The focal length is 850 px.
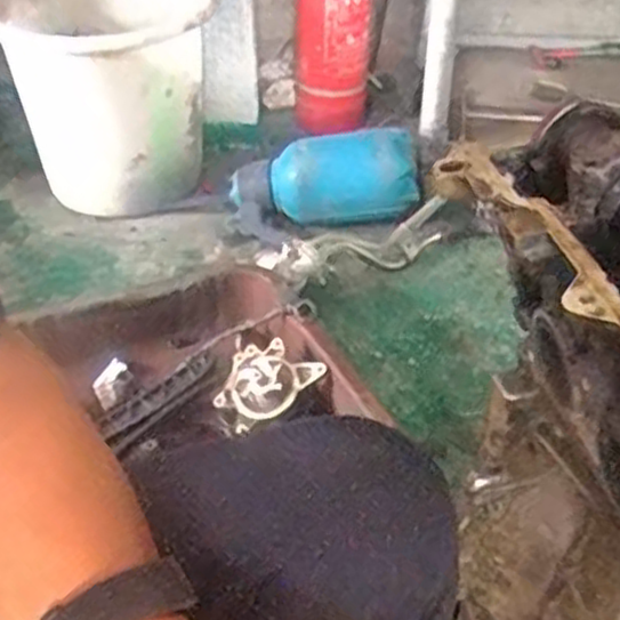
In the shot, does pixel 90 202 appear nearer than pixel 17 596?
No

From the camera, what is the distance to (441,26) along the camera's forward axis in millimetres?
1379

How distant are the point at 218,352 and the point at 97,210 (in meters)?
0.420

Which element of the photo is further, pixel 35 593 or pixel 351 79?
pixel 351 79

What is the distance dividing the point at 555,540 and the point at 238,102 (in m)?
1.081

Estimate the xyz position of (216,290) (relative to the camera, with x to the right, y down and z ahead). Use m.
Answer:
(-0.120, -0.025, 1.089)

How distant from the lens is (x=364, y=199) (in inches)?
50.49

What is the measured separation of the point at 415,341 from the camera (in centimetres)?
111.5

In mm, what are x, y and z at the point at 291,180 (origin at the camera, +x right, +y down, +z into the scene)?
(-27, -193, 1272)

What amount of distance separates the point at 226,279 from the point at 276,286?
75 millimetres

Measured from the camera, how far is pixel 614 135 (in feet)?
1.232

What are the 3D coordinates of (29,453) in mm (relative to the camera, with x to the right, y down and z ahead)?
(-116, 60, 348)

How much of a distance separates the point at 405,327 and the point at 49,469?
828mm

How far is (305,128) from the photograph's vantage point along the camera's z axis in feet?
5.126

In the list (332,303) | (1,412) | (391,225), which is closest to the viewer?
(1,412)

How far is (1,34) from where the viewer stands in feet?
3.929

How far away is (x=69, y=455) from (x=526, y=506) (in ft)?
1.030

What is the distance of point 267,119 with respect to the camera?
5.038 ft

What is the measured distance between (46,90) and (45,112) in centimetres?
4.6

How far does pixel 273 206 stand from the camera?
126.8 centimetres

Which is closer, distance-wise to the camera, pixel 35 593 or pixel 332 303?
pixel 35 593

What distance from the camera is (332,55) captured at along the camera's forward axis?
1.493 m

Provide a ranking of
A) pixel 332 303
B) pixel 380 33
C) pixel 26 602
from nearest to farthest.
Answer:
pixel 26 602 → pixel 332 303 → pixel 380 33
